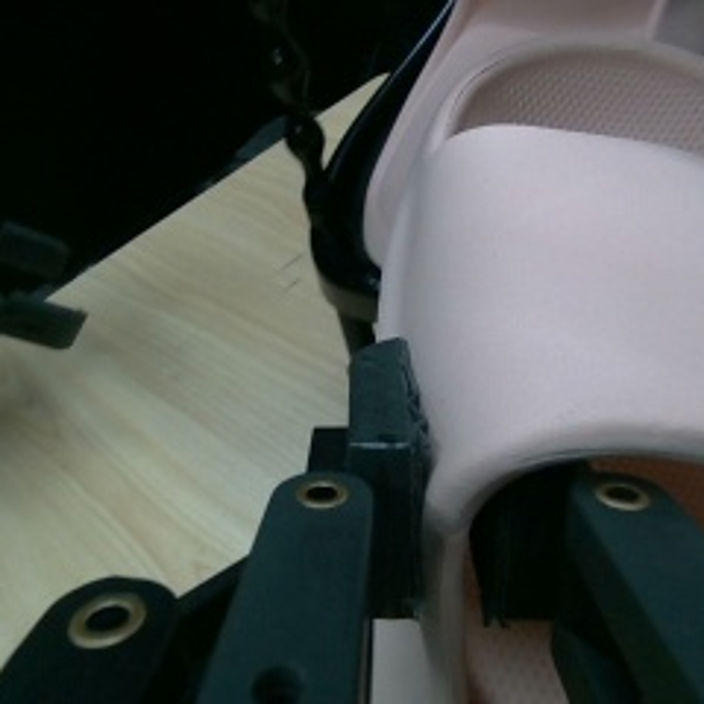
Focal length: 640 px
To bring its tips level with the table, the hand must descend 17.5 centimetres.
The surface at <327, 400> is 0.0 centimetres above the table.
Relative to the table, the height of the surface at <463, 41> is 16.6 centimetres.
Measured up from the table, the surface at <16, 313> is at 8.7 centimetres.
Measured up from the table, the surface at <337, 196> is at 11.4 centimetres.
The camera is 26.0 centimetres above the table.
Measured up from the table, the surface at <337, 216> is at 10.9 centimetres.
